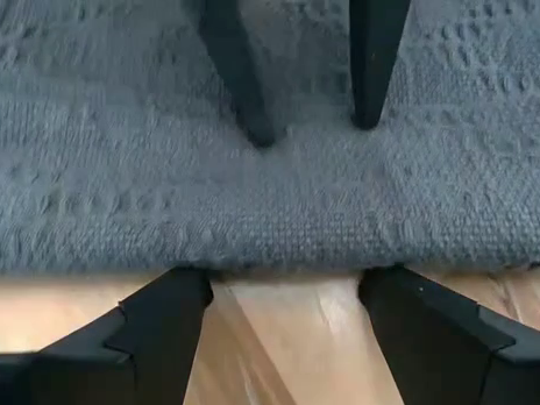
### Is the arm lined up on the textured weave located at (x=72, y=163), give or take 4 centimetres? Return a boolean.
False

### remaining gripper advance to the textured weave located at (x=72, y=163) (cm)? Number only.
2.2

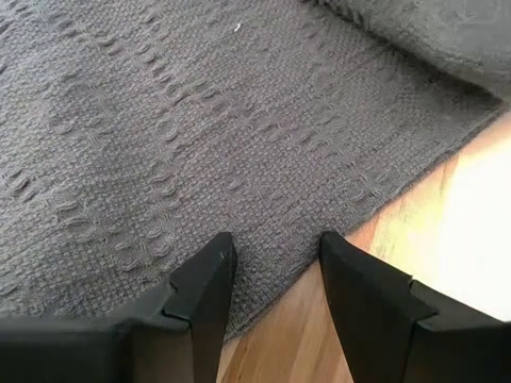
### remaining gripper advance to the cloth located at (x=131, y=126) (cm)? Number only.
2.1

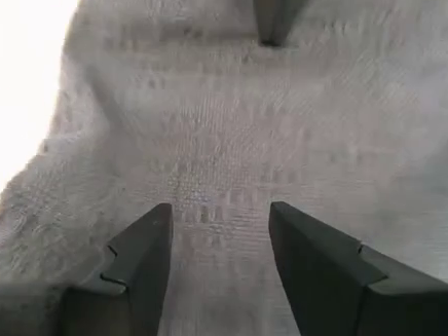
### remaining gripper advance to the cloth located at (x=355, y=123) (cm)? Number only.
6.6

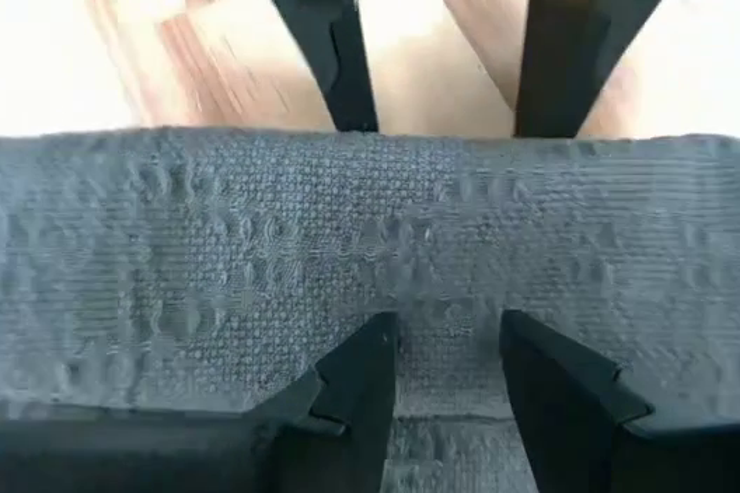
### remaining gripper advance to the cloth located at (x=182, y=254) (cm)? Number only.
0.7

